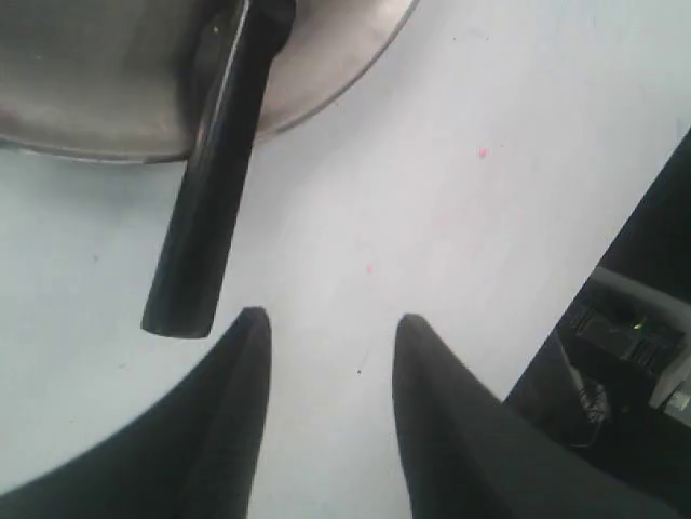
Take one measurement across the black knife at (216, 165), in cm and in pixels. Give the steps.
Actual size ≈ 2.0 cm
Edges: (188, 158), (246, 173)
Apparent size = √((246 - 188)² + (173 - 158)²) = 60 px
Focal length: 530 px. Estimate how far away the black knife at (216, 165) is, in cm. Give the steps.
Depth = focal length · actual size / apparent size = 530 · 2.0 / 60 = 17.7 cm
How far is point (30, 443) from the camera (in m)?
0.195
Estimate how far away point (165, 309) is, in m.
0.175
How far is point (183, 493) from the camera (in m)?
0.061
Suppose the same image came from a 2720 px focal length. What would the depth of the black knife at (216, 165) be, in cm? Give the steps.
Depth = focal length · actual size / apparent size = 2720 · 2.0 / 60 = 90.7 cm
